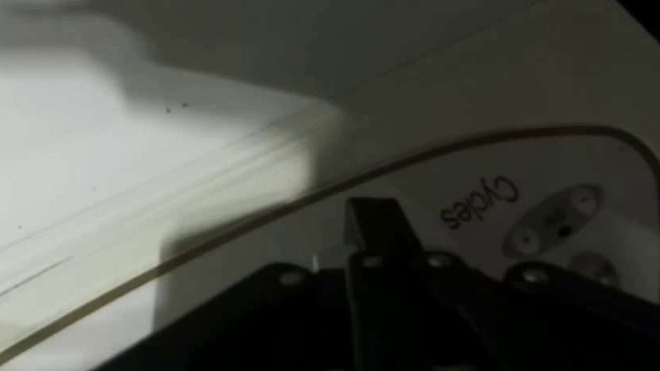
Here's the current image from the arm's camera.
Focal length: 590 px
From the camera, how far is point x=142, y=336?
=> About 15.9 centimeters.
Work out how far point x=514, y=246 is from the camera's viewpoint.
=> About 19.5 centimeters.
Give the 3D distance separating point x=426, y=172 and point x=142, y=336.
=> About 10.4 centimeters.
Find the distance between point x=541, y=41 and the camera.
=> About 24.1 centimeters.
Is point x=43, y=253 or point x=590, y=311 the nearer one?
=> Point x=590, y=311.
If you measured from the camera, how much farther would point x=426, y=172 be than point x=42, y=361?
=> About 5.0 centimeters.
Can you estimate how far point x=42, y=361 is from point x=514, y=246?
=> About 14.4 centimeters.
